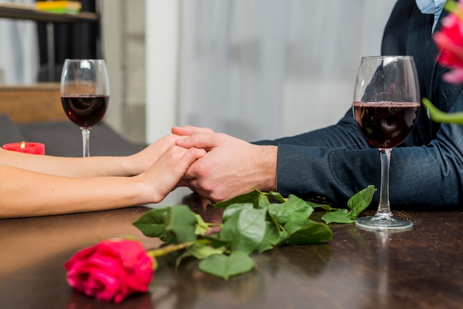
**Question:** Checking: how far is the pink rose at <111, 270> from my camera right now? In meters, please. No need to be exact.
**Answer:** About 0.88m from the camera.

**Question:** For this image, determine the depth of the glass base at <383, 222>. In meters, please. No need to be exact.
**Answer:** The glass base at <383, 222> sits about 1.17m away.

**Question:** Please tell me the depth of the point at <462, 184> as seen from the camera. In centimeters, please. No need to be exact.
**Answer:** 130cm from the camera.

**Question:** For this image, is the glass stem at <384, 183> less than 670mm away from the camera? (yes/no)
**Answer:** No

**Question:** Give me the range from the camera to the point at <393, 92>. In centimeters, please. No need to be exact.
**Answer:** I'd say 116cm.

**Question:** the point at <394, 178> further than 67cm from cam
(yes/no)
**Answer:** Yes

